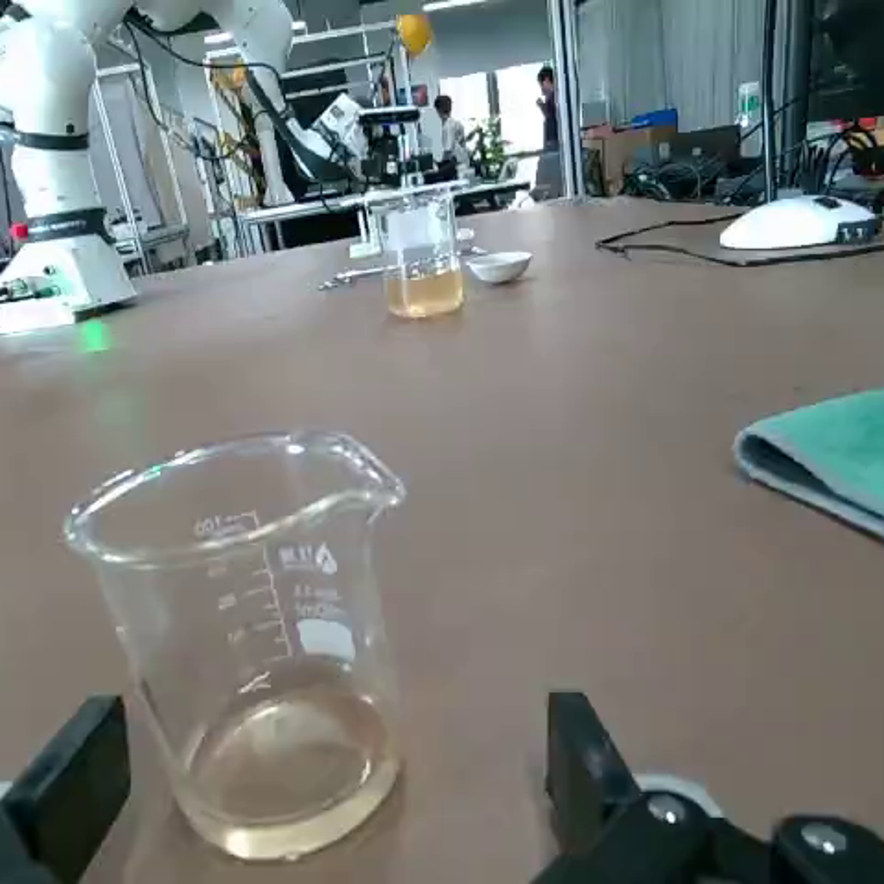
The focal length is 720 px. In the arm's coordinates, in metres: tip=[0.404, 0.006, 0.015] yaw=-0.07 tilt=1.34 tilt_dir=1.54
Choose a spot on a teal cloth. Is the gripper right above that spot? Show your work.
Teal cloth: at (879, 459)
Where the gripper would land: (352, 732)
Error right in the picture ≈ 0.173 m
Error up in the picture ≈ 0.091 m
Picture right, in the arm's axes = (cos(yaw), sin(yaw)) = (cos(-0.07), sin(-0.07)) = (0.998, -0.070)
Picture up, in the arm's axes = (-sin(yaw), cos(yaw)) = (0.070, 0.998)
Move = error right × picture right + error up × picture up = 0.173 × (0.998, -0.070) + 0.091 × (0.070, 0.998) = (0.179, 0.079) m
Goal = tip + move = (0.404, 0.006) + (0.179, 0.079) = (0.583, 0.085) m
Distance to move = √(0.179² + 0.079²) = 0.196 m
Lined up (within 0.02 m)? 0.196 ≥ 0.02, so no
